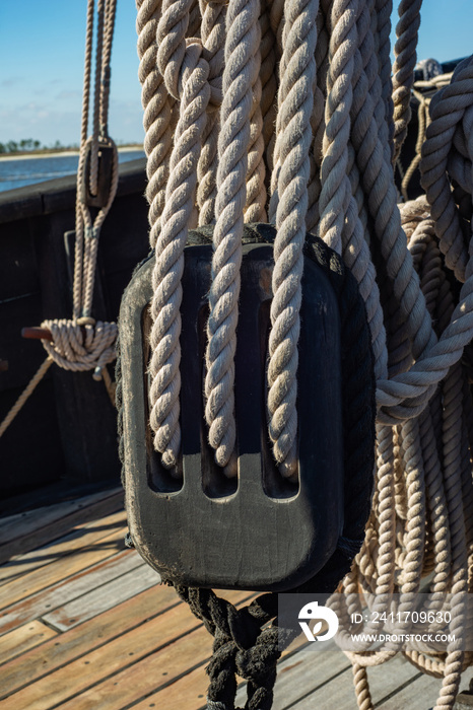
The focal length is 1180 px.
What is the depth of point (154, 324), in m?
1.250
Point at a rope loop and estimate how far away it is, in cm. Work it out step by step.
Location: (81, 344)
Endpoints: (43, 340), (114, 350)
Span in the image = sqrt((114 - 43)^2 + (350 - 340)^2) = 72 px
Real span ≈ 17.3 cm
Depth = focal length * real span / span in the image = 1180 * 17.3 / 72 = 283.5 cm
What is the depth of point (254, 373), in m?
1.246
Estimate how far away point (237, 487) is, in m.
1.252
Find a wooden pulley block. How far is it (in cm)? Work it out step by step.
Location: (260, 496)
Endpoints: (239, 587), (248, 228)
Span in the image = sqrt((248 - 239)^2 + (587 - 228)^2) = 359 px
Real span ≈ 38.2 cm
Depth = focal length * real span / span in the image = 1180 * 38.2 / 359 = 125.6 cm
